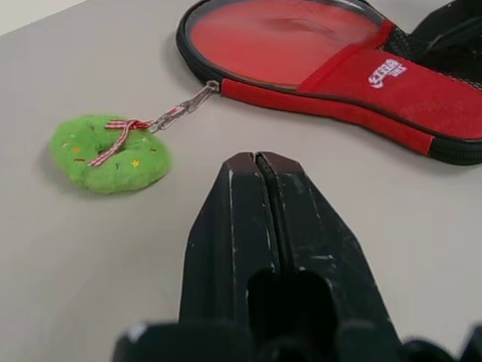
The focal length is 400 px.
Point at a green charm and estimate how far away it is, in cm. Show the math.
Location: (143, 160)
Endpoints: (52, 154), (168, 154)
Span in the image = 168 - 52 = 116 px
Real span: about 7.0 cm
Distance from the camera = focal length * real span / span in the image = 400 * 7.0 / 116 = 24.1 cm
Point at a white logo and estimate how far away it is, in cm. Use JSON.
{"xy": [393, 67], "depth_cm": 26.8}
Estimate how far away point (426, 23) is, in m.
0.299
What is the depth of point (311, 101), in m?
0.263
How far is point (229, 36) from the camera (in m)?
0.340
